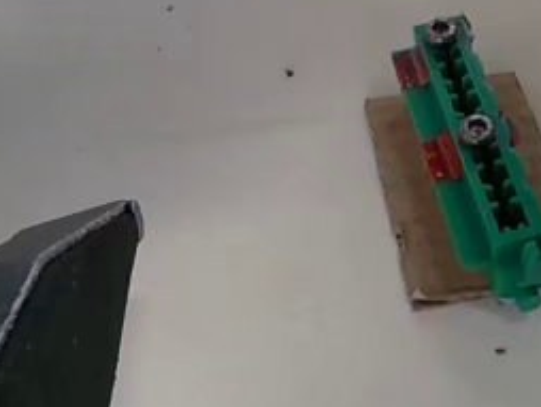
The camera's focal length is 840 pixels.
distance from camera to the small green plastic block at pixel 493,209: 12.0 cm
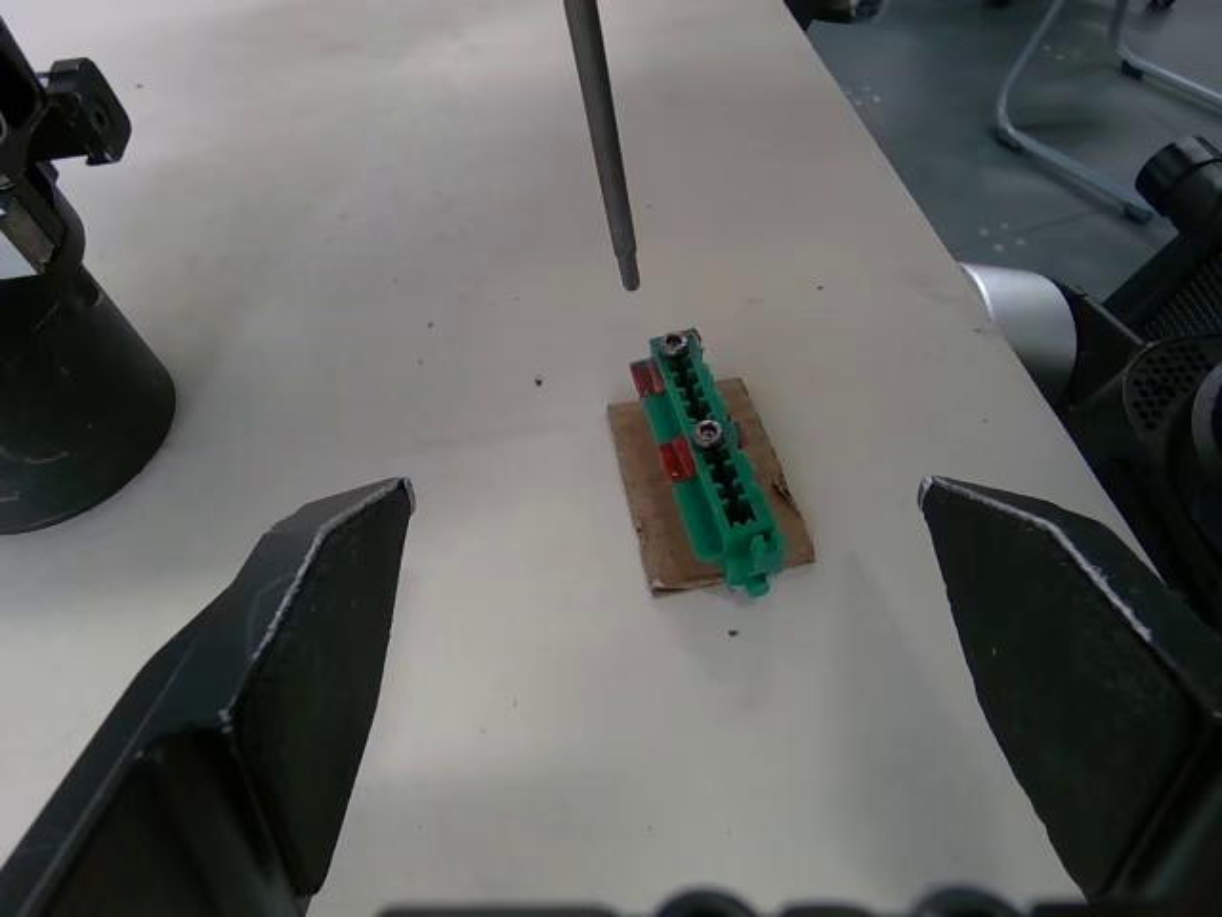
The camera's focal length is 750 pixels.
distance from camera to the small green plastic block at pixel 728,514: 12.0 cm
